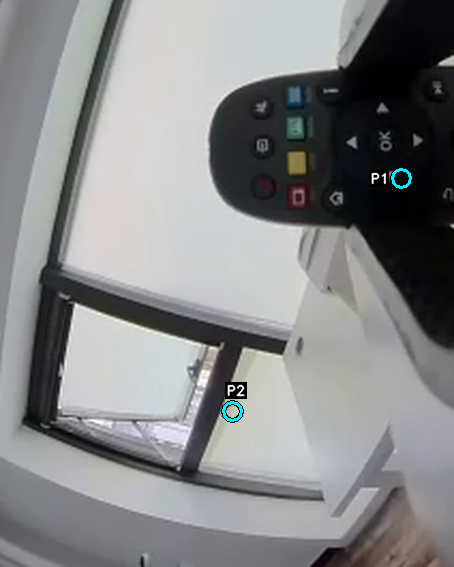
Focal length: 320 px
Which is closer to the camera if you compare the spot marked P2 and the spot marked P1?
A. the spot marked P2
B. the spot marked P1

B. the spot marked P1

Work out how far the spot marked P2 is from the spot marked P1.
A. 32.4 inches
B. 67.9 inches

B. 67.9 inches

